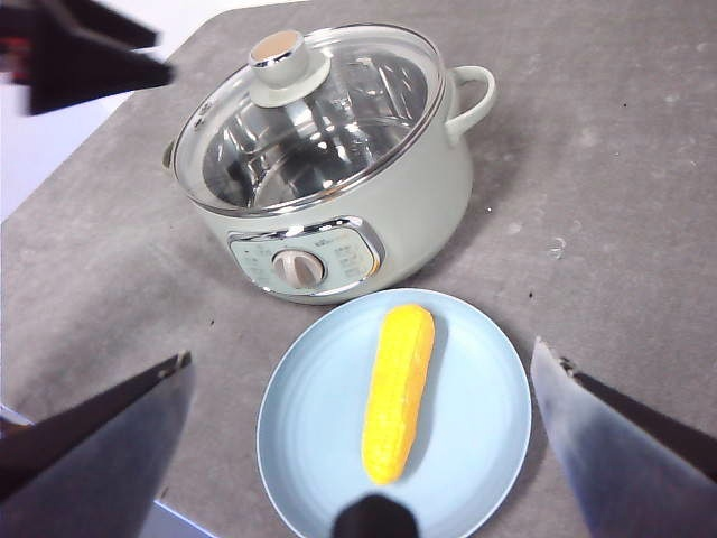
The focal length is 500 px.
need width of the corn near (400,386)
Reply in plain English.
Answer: Looks like 4 cm.
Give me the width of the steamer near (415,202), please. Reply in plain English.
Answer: 24 cm or so.
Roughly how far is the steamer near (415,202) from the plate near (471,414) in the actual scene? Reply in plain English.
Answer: I get 16 cm.
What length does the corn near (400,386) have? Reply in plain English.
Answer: My estimate is 13 cm.
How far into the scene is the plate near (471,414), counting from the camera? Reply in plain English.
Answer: 36 cm.
